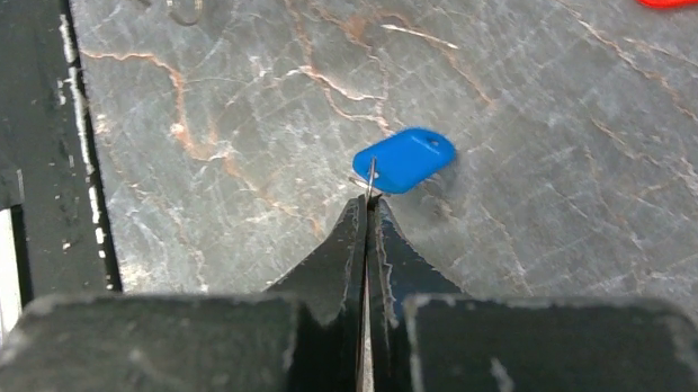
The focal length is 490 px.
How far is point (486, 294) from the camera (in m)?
0.173
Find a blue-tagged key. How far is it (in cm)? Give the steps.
Location: (412, 154)
Opposite edges: (392, 135), (416, 183)
Size in pixels = √((416 - 392)² + (183 - 135)²) = 54 px
Real size ≈ 2.0 cm
Distance = focal length × real size / size in pixels = 490 × 2.0 / 54 = 18.1 cm
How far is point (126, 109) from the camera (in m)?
0.230
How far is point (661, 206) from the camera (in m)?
0.167
